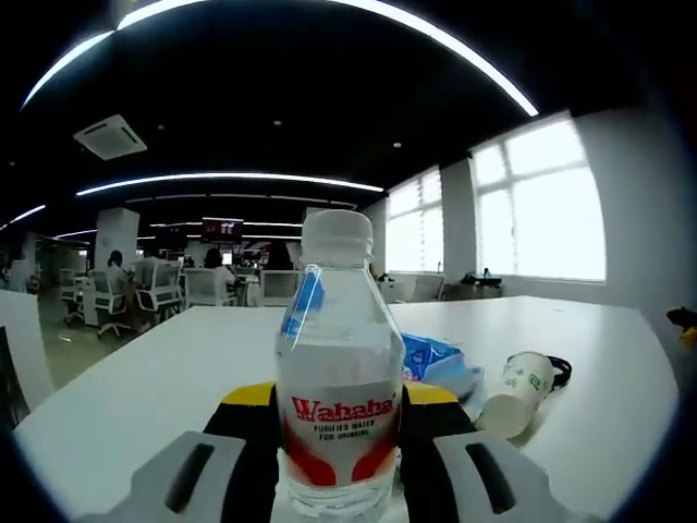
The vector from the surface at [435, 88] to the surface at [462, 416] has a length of 10.9 feet.
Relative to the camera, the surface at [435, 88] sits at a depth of 6.7 feet.
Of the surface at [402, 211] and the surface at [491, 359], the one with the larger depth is the surface at [402, 211].
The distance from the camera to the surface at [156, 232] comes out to 12.8 feet.
